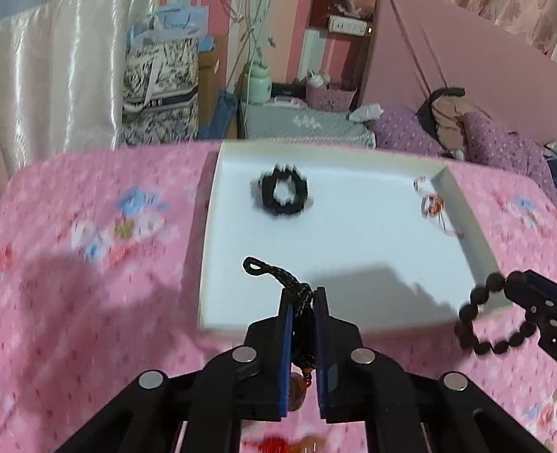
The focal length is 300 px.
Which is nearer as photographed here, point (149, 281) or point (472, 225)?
point (149, 281)

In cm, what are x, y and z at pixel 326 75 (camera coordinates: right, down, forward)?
(18.3, -60.4, 107.8)

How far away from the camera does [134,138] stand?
765mm

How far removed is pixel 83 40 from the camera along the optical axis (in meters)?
0.401

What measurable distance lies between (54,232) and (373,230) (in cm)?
38.0

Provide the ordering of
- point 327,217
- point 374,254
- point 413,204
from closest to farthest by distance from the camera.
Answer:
point 374,254 → point 327,217 → point 413,204

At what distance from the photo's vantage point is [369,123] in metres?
1.048

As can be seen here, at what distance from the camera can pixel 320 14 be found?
3.026 feet

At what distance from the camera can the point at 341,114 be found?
111.1cm

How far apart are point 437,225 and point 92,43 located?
68.2 centimetres

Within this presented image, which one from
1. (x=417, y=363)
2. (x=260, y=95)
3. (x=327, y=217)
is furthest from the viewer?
(x=260, y=95)

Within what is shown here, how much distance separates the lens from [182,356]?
0.757ft

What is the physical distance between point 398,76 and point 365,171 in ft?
2.805

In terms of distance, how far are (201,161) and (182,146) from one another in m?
0.045

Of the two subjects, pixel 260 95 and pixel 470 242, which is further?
pixel 260 95

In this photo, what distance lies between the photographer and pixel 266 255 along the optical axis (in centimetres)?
30.4

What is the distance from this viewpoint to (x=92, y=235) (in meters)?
0.280

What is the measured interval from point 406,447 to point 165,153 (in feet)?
1.333

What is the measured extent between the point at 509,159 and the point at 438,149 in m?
0.280

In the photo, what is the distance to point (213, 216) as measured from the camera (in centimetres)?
32.3

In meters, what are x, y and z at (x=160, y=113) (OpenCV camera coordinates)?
(-0.323, -0.302, 0.731)

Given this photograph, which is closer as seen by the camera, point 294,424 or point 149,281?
point 294,424

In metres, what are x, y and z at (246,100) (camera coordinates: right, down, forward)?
(-0.131, -0.488, 1.096)
